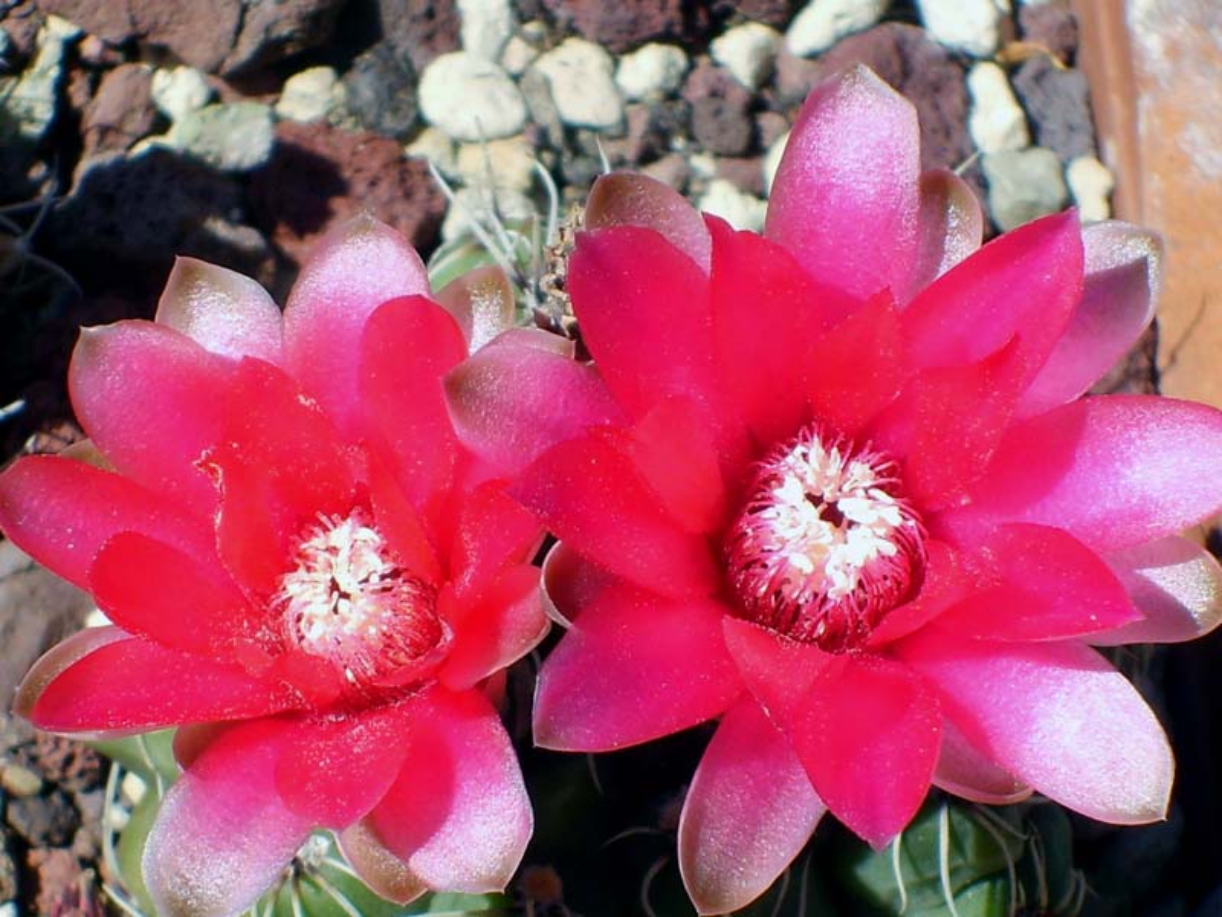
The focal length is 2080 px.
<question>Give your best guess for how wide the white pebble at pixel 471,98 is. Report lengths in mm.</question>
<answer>7 mm</answer>
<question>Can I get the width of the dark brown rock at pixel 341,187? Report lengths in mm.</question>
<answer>12 mm</answer>
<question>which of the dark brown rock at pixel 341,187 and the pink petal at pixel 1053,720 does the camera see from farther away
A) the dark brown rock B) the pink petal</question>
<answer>A</answer>
